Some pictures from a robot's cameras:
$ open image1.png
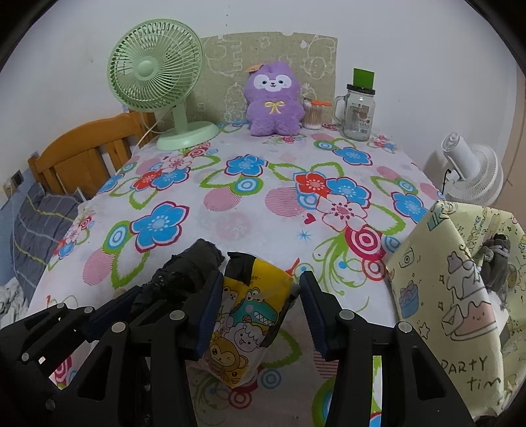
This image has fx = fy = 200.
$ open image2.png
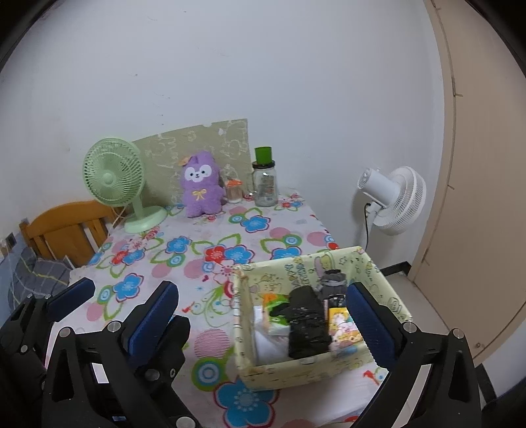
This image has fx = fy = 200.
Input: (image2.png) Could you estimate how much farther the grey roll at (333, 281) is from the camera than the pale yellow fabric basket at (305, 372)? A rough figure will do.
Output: 109mm.
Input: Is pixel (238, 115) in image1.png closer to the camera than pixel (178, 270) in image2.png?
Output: No.
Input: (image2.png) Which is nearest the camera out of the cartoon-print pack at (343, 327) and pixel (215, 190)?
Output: The cartoon-print pack at (343, 327).
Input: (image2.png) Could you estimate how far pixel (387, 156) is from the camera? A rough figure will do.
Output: 761mm.
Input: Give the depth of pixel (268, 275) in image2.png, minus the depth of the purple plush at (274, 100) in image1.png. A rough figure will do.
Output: -116mm.
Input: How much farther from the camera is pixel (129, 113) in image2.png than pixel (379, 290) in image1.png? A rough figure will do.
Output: 379mm.
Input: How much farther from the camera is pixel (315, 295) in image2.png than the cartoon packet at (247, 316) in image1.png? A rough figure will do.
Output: 153mm.
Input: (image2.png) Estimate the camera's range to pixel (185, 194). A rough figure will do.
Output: 626mm.
